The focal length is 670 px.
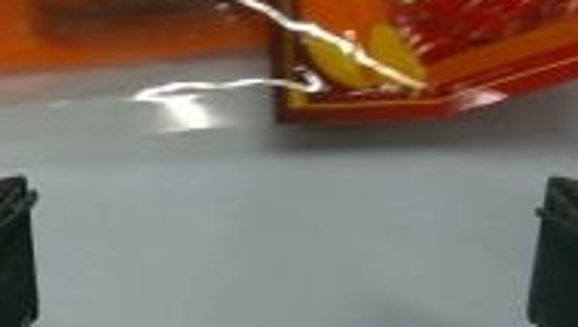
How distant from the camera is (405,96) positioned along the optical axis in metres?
0.14

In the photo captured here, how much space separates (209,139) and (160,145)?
0.037 ft

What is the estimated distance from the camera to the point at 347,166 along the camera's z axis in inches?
5.82

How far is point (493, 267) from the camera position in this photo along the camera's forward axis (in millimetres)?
139

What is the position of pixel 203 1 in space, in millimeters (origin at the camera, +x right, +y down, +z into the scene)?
(-20, -37, 152)

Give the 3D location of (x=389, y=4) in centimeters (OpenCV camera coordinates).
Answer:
(2.2, -3.6, 15.4)

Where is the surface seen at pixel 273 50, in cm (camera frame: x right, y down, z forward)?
(-0.4, -2.5, 14.8)

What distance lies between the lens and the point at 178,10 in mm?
152

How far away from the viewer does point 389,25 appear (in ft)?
0.49

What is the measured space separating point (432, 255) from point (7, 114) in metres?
0.10

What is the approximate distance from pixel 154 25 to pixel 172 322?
6.8cm

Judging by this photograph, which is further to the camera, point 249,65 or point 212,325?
point 249,65

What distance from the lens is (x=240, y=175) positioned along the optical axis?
0.15 metres

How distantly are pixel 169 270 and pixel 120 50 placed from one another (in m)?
0.05

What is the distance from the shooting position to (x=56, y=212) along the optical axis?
0.14 meters

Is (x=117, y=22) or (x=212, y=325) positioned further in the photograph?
(x=117, y=22)

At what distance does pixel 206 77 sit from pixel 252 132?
18mm

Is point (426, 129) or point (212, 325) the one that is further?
point (426, 129)

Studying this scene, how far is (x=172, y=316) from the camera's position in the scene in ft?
0.43

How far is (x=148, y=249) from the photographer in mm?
137
